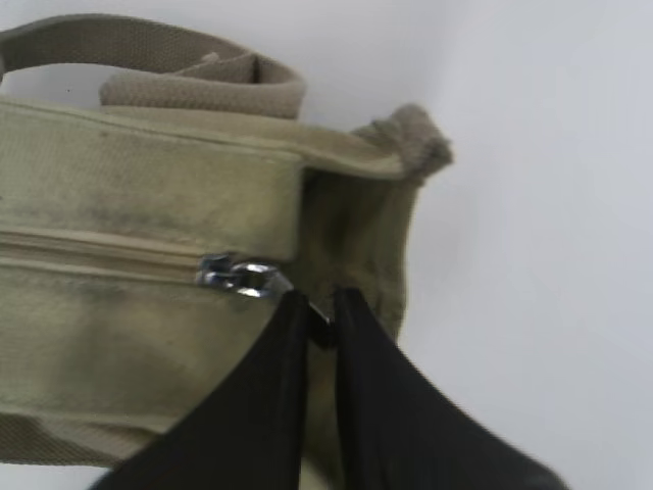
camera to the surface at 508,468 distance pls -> Looks like 0.058 m.
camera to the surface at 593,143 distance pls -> Looks like 0.296 m.
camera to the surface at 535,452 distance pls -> Looks like 0.313 m.
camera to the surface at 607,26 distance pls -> Looks like 0.289 m.
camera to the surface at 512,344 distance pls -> Looks like 0.307 m.
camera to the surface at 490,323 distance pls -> Looks like 0.305 m.
